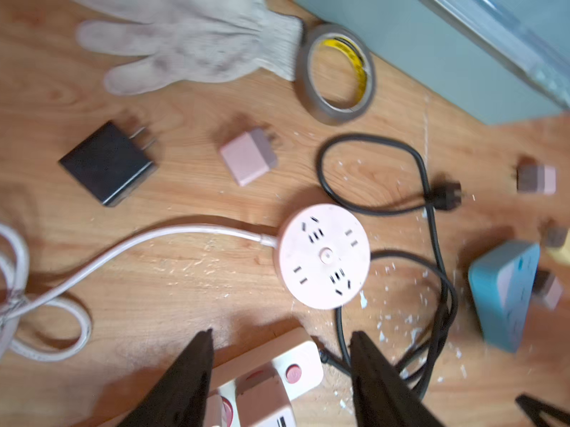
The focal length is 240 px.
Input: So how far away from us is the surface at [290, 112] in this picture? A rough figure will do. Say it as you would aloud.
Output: twenty-seven centimetres
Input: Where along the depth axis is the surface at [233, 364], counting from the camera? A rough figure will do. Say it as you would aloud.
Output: twenty-four centimetres
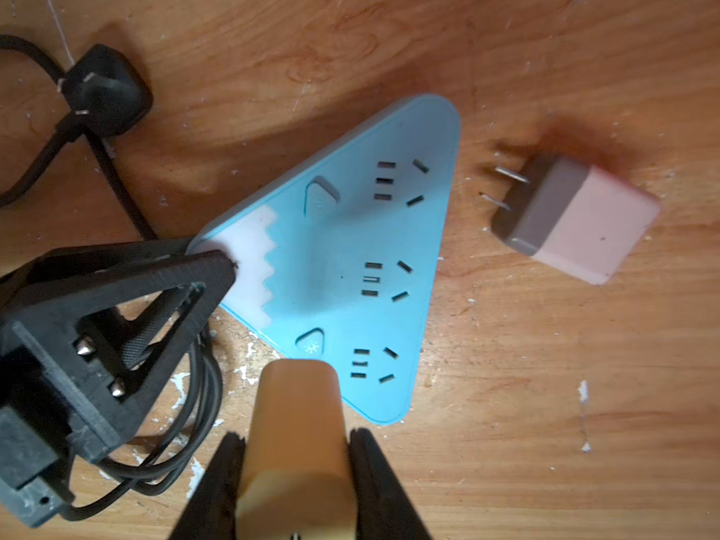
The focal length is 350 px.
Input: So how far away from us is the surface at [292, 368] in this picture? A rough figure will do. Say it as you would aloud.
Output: eleven centimetres
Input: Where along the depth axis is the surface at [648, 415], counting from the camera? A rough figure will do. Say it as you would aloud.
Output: twenty-two centimetres
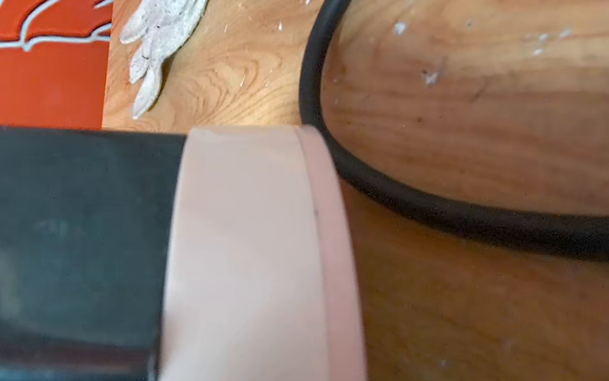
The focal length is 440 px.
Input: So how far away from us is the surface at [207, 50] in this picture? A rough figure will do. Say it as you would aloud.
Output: twenty-three centimetres
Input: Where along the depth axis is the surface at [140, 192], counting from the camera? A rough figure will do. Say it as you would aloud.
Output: nine centimetres
